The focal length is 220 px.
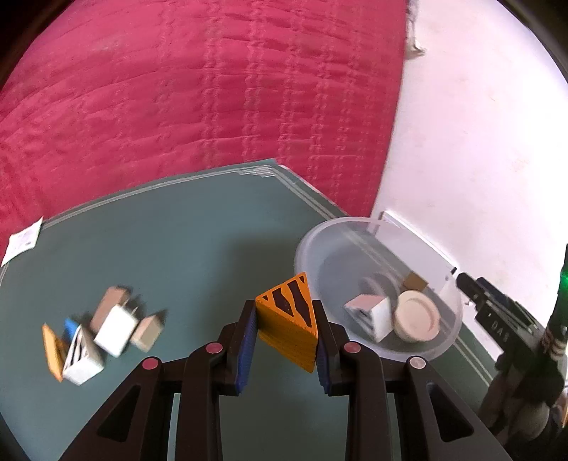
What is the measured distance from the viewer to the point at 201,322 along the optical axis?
0.202 meters

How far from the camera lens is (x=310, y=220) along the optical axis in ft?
1.170

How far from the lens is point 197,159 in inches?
17.76

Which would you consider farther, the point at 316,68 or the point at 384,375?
the point at 316,68

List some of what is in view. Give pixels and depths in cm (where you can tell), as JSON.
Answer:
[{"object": "clear plastic bowl", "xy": [354, 226]}, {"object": "orange wedge block", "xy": [288, 324], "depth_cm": 10.0}, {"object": "green mat", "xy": [177, 248], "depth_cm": 27.6}, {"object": "cream round disc", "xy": [417, 316], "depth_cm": 20.6}, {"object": "small paper slip", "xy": [23, 241]}]

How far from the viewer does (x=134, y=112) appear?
0.307 meters

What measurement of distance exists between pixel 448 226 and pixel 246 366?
84.0 centimetres

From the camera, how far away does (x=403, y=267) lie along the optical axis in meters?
0.296

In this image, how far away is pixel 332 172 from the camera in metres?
0.668

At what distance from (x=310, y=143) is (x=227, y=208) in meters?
0.358

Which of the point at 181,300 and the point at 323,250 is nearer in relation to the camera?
the point at 181,300

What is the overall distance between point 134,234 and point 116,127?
0.262m

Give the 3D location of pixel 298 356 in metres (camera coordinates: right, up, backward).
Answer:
(0.007, -0.056, -0.106)

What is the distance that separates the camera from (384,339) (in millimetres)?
204

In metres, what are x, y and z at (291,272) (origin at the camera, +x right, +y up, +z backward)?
(0.008, -0.029, -0.267)

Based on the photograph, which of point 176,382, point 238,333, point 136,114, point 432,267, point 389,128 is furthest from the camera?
point 389,128

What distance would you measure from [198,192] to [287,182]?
0.613ft

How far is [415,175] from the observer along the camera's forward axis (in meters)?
0.704
